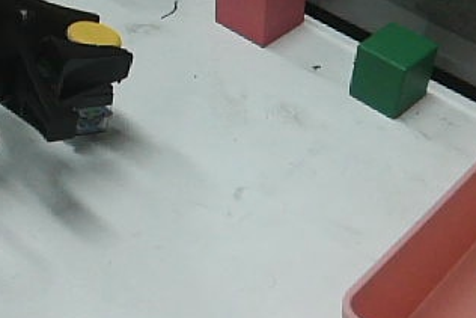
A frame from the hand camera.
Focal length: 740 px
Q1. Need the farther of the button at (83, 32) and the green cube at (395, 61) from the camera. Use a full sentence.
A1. Of the button at (83, 32) and the green cube at (395, 61), the one with the larger depth is the green cube.

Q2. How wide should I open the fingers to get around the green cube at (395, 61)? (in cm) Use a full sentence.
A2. Measured across, the green cube at (395, 61) comes to 6.5 cm.

